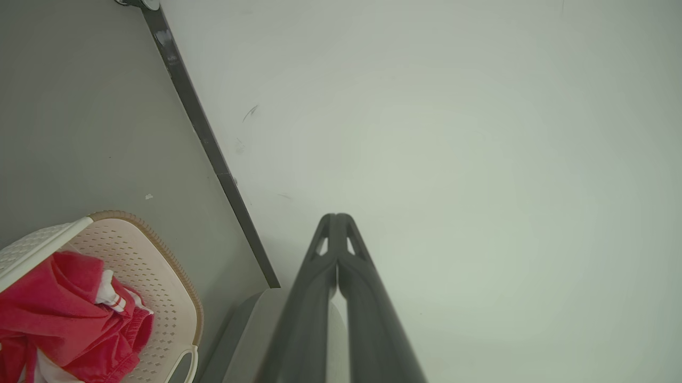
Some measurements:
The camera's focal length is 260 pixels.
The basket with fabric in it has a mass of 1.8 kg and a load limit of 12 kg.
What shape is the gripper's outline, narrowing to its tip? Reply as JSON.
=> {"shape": "triangular"}
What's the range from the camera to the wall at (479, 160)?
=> ~25.5 in
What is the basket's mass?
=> The basket's mass is 1.8 kg.
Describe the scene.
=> A dark grey gripper points toward a plain, pale wall with a few scuff marks. A dark strip runs along the wall's edge beside a grey surface. At the lower left is a light basket holding red and white fabric.
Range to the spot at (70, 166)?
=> ~15.4 in
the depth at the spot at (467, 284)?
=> ~34.5 in
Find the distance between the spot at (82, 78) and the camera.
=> ~16.5 in
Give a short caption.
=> Gripper facing a wall near a laundry basket
